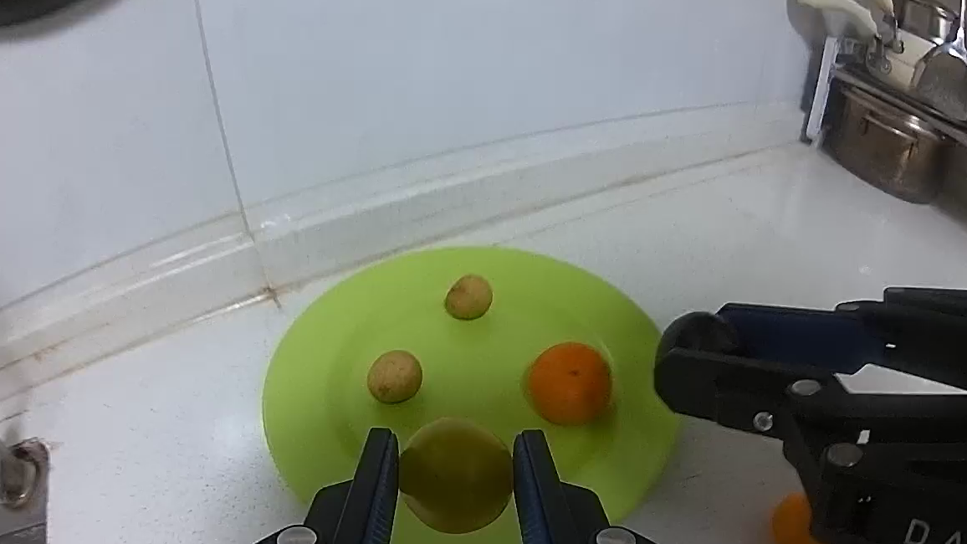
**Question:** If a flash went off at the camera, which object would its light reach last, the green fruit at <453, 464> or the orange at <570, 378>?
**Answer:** the orange

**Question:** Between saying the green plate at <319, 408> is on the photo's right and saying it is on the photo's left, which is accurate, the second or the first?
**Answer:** the second

